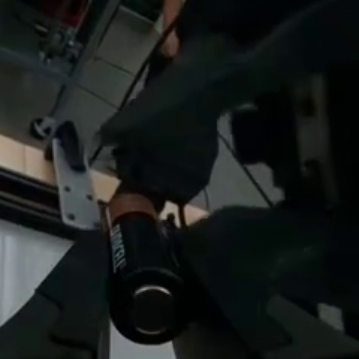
Query: What distance is the surface at (x=120, y=253) from the camera at?
Result: roughly 9.0cm
Query: Work out which of the black battery at (x=147, y=288) and the surface at (x=6, y=5) is closer to the camera.
Result: the black battery at (x=147, y=288)
Query: Would the surface at (x=49, y=32) be more than 200cm from the camera in this shot?
Result: yes
Query: The surface at (x=97, y=173) — depth?
Result: roughly 62.5cm
Query: am i right that the surface at (x=207, y=17) is further from camera than the surface at (x=29, y=231)
Result: no
Query: how far is the surface at (x=207, y=17) from the black battery at (x=147, y=288) in real life
Result: roughly 9.7cm
Query: Find the depth of the surface at (x=303, y=54).
Result: roughly 13.6cm
